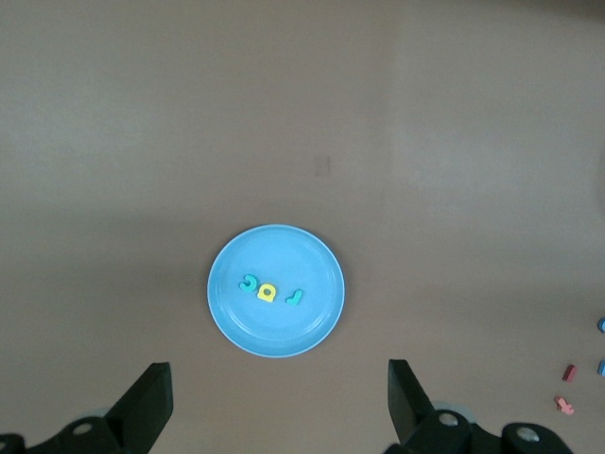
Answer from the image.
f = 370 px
Tell me if the blue plate would slide into a 420 mm opening without touching the sides.
Answer:
Yes.
The blue plate — depth, in millimetres? Just the number.
Answer:
549
